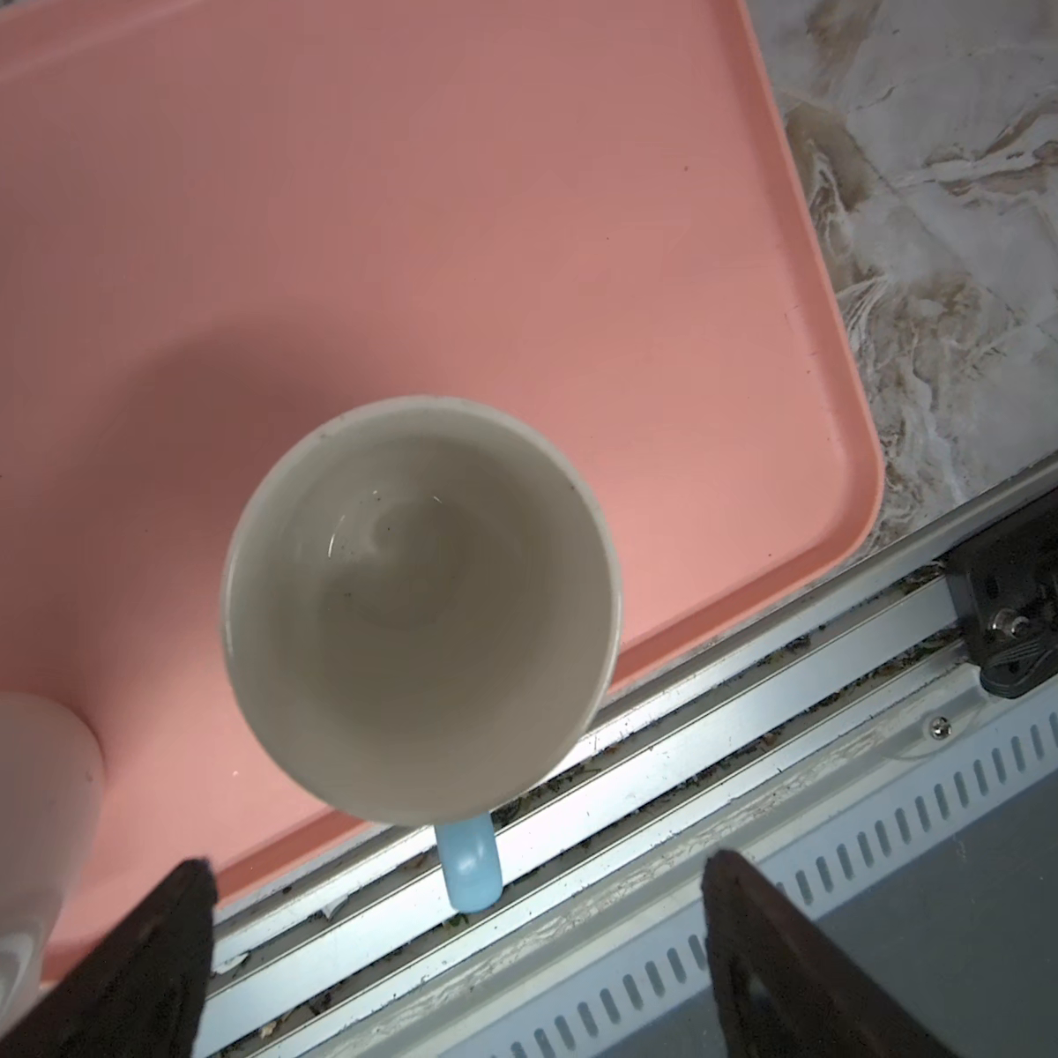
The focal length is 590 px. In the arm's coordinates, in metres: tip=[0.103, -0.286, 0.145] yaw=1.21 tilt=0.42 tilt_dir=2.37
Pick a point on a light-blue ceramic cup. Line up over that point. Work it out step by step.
Light-blue ceramic cup: pixel (422, 605)
Going straight down, the gripper lands at: (420, 796)
Error right in the picture ≈ 0.014 m
Error up in the picture ≈ 0.023 m
Picture right, in the arm's axes = (cos(yaw), sin(yaw)) = (cos(1.21), sin(1.21)) = (0.353, 0.936)
Picture up, in the arm's axes = (-sin(yaw), cos(yaw)) = (-0.936, 0.353)
Move = error right · picture right + error up · picture up = 0.014 · (0.353, 0.936) + 0.023 · (-0.936, 0.353) = (-0.017, 0.021) m
New position = tip + move = (0.103, -0.286) + (-0.017, 0.021) = (0.086, -0.265) m
Distance to move = √((-0.017)² + 0.021²) = 0.027 m
Lined up to begin with (within 0.02 m)? 0.027 ≥ 0.02, so no
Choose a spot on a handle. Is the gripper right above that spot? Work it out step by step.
Handle: pixel (473, 869)
Going straight down, the gripper lands at: (420, 796)
Error right in the picture ≈ 0.013 m
Error up in the picture ≈ -0.021 m
Picture right, in the arm's axes = (cos(yaw), sin(yaw)) = (cos(1.21), sin(1.21)) = (0.353, 0.936)
Picture up, in the arm's axes = (-sin(yaw), cos(yaw)) = (-0.936, 0.353)
Move = error right · picture right + error up · picture up = 0.013 · (0.353, 0.936) + (-0.021) · (-0.936, 0.353) = (0.024, 0.005) m
New position = tip + move = (0.103, -0.286) + (0.024, 0.005) = (0.127, -0.281) m
Distance to move = √(0.024² + 0.005²) = 0.025 m
Lined up (within 0.02 m)? 0.025 ≥ 0.02, so no
